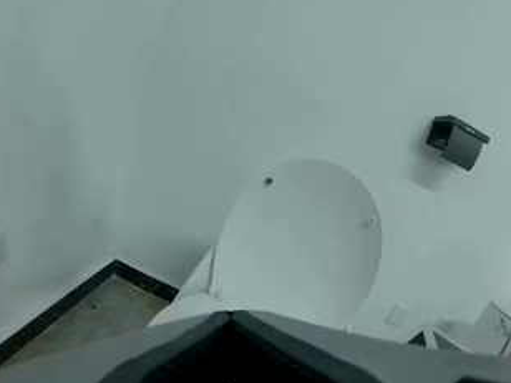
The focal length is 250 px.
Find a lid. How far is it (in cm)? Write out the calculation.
Position in the image: (306, 232)
Edge pixels: (225, 225), (380, 253)
Size in the image = √((380 − 225)² + (253 − 225)²) = 158 px
Physical size ≈ 37.5 cm
Distance = focal length × physical size / size in the image = 250 × 37.5 / 158 = 59.3 cm
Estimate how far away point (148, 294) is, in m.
1.112
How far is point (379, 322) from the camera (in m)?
0.901
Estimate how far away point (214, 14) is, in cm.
81.3
